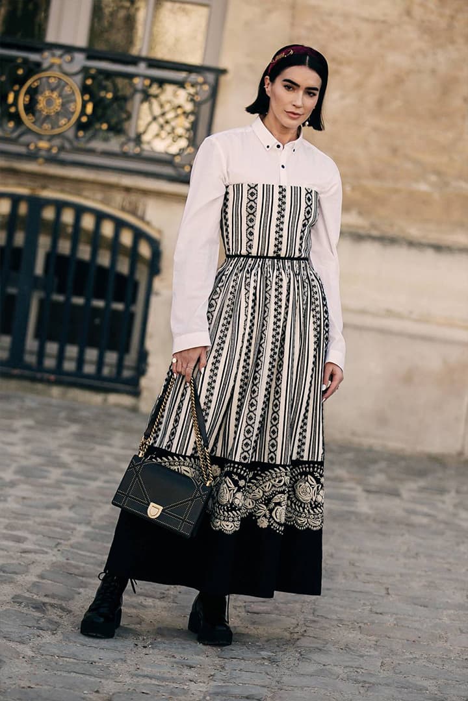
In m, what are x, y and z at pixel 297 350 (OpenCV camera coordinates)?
(0.21, 0.00, 5.99)

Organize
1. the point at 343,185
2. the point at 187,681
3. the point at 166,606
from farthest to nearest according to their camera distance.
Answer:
1. the point at 343,185
2. the point at 166,606
3. the point at 187,681

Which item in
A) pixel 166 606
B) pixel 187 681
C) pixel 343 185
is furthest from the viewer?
pixel 343 185

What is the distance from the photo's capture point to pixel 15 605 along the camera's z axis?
244 inches

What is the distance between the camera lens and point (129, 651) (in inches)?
223

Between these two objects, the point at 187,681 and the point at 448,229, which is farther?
the point at 448,229

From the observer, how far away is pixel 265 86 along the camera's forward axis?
20.1 feet

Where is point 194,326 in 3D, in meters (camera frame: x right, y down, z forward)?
(-0.12, -0.08, 5.81)

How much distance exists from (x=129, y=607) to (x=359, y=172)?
9129 mm

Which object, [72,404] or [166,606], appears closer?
[166,606]

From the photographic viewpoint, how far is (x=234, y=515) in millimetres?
5849

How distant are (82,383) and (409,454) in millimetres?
2898

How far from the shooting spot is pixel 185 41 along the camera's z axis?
16516 mm

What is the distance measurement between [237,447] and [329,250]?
3.00ft

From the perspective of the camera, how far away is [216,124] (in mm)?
15678

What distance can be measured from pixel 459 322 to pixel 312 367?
9.22 metres

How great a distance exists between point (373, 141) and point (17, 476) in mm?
6257

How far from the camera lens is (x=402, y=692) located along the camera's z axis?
5501mm

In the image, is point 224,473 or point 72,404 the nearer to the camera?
point 224,473

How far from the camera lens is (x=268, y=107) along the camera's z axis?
6160mm

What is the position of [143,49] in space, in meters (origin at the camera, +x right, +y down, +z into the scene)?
(-0.79, -2.67, 16.29)

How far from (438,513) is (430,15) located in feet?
18.3

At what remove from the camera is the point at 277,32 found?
1546 centimetres
